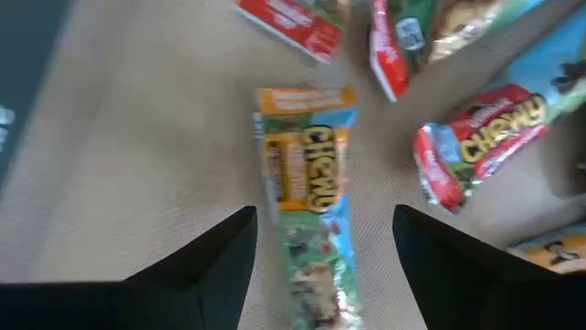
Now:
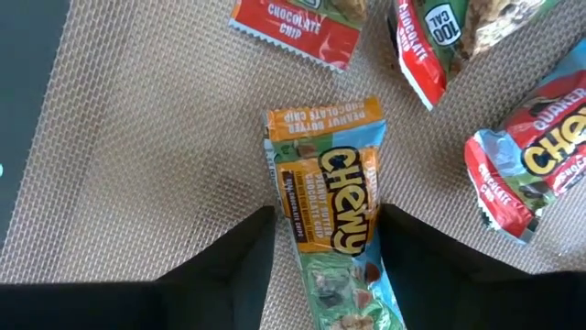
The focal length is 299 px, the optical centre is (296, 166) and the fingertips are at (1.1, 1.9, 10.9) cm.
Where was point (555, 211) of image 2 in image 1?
[476, 194]
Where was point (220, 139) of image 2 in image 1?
[215, 105]
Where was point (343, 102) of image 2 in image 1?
[324, 87]
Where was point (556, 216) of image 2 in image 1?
[477, 198]
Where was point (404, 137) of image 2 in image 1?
[369, 121]
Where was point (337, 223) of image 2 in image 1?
[311, 187]
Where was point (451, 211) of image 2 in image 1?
[402, 186]
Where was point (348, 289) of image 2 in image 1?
[314, 241]
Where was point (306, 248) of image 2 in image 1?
[283, 206]
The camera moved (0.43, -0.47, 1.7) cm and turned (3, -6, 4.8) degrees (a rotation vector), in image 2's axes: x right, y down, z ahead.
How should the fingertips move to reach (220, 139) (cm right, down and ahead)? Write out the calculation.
Match in image 1: (215, 105)
Lens distortion: small
Corrected for the turn = (215, 105) rotated by (-3, 6, -4.8) degrees = (244, 128)
Disparity in x = 244 - 220 = 24 px
Pixels from centre = 244 - 296 = -52 px
Depth = (focal length * move right - pixels from centre * move ahead) / disparity = (299 * 0.43 - (-52) * 1.7) / 24 = (128.57 - (-88.4)) / 24 = 216.97 / 24 = 9.0 cm
Right of the camera = (x - centre x) * depth / focal length = (220 - 296) * 9.0 / 299 = -2.3 cm
Down from the camera = (y - centre y) * depth / focal length = (139 - 166) * 9.0 / 299 = -0.8 cm
From the fingertips = (right, down, depth) - fingertips = (-2.3, -0.8, 9.0) - (1.1, 1.9, 10.9) = (-3.4, -2.7, -1.9) cm
Between the fingers? no
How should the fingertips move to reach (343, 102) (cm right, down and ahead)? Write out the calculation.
Match in image 1: (324, 87)
Lens distortion: small
Corrected for the turn = (324, 87) rotated by (-3, 6, -4.8) degrees = (349, 99)
Disparity in x = 349 - 343 = 6 px, too small to triangulate
Depth ≈ 8.9 cm
Right of the camera = (x - centre x) * depth / focal length = (343 - 296) * 8.9 / 299 = 1.4 cm
Down from the camera = (y - centre y) * depth / focal length = (102 - 166) * 8.9 / 299 = -1.9 cm
From the fingertips = (right, down, depth) - fingertips = (1.4, -1.9, 8.9) - (1.1, 1.9, 10.9) = (0.3, -3.8, -2.0) cm
Between the fingers? no
